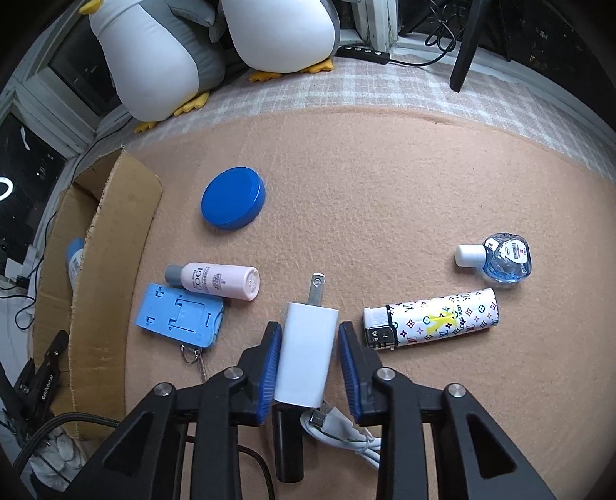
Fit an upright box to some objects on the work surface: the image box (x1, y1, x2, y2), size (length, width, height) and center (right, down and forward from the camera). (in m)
1. pink bottle: [165, 263, 260, 301]; [0.072, 0.019, 0.020]; [-0.065, 0.020, 0.146] m

